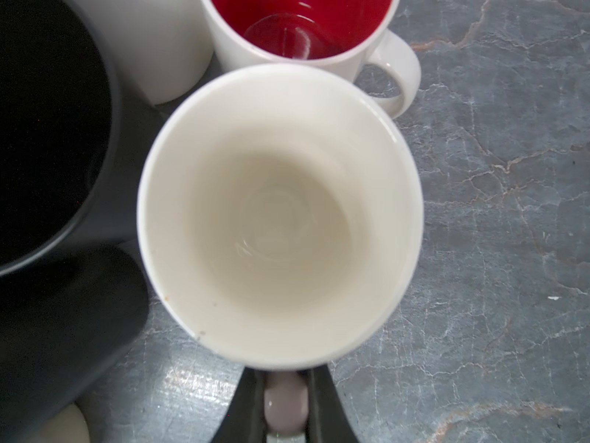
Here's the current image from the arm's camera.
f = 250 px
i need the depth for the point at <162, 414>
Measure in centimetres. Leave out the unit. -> 16.3
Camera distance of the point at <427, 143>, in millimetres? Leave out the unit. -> 186
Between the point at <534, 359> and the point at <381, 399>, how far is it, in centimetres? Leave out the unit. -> 11.6
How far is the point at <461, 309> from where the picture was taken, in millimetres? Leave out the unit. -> 186
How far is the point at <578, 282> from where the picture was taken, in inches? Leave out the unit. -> 7.7
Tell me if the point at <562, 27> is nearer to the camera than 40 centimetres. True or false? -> true
